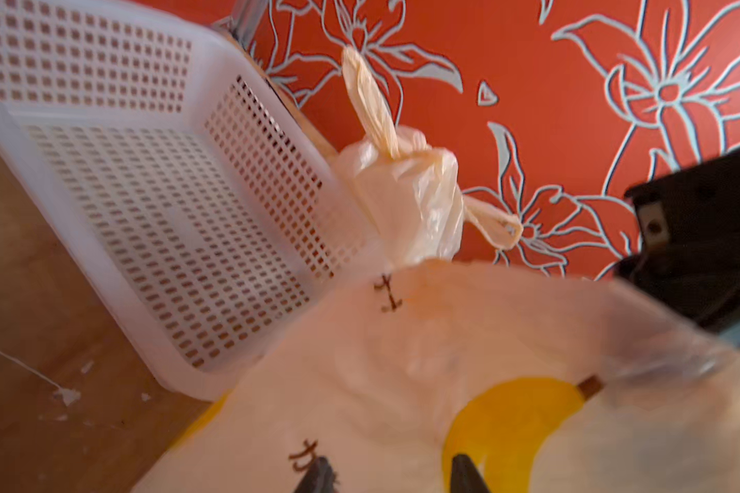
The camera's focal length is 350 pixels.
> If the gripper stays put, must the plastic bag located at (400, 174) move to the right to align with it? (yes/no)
No.
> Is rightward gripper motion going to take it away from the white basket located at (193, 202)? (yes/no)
Yes.
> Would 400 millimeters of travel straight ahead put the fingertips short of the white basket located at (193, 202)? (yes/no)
No.
